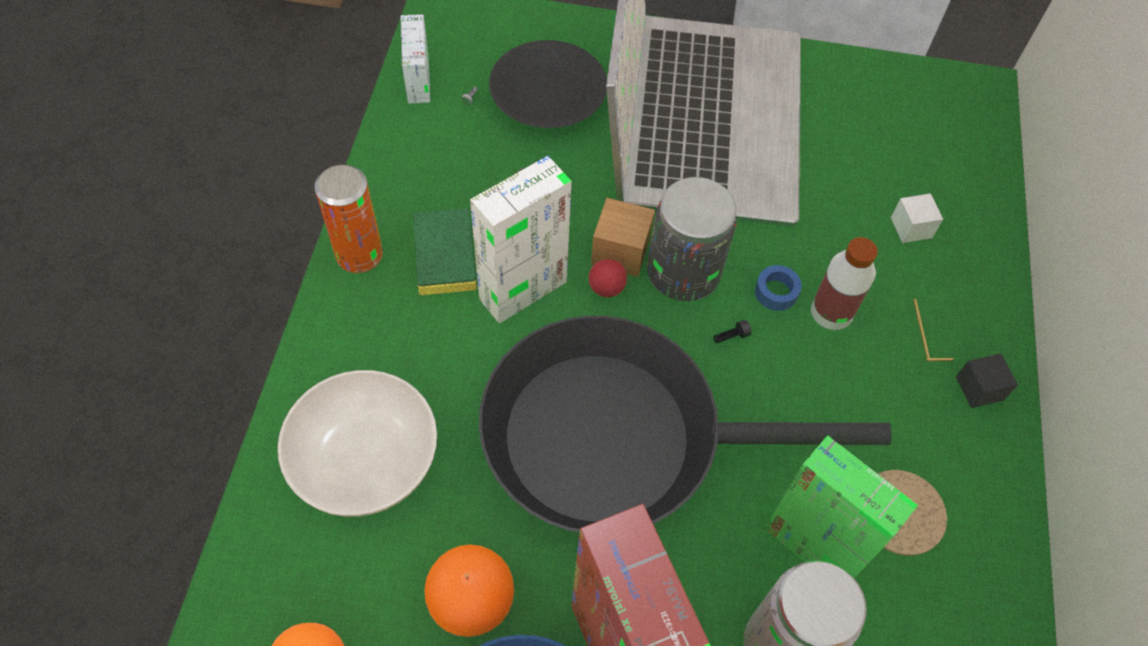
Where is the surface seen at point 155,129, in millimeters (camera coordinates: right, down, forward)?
(-934, -431, 2243)

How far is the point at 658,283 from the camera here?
44.07 inches

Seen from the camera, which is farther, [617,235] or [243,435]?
[243,435]

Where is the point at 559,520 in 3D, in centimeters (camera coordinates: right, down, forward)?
(-1.4, 18.9, 96.6)

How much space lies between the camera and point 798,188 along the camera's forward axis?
1.203 metres

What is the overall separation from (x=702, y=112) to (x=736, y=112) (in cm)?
4.3

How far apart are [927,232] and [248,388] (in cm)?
130.3

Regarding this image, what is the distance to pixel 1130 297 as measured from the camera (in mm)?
922

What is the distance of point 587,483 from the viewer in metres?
1.014

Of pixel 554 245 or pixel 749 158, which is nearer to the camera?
pixel 554 245

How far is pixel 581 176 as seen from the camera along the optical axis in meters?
1.217

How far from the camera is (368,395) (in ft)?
3.420

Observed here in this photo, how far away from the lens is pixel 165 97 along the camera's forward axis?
229.1 cm

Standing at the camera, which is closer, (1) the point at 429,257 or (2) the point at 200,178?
(1) the point at 429,257

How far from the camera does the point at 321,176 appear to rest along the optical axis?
3.400ft

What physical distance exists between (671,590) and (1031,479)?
50.1 cm

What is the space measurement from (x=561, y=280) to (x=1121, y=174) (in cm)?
57.6
